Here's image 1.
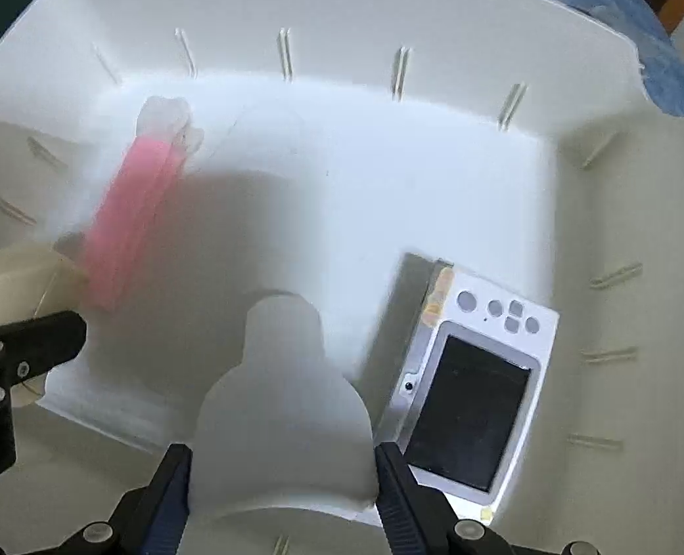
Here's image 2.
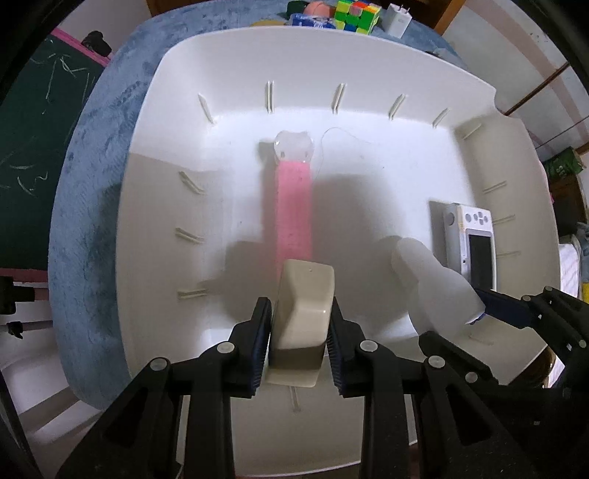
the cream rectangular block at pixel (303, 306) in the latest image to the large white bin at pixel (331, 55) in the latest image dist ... 0.16 meters
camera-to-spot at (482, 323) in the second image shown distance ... 0.16 meters
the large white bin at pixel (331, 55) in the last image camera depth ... 0.11 meters
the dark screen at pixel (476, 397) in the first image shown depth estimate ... 0.13 meters
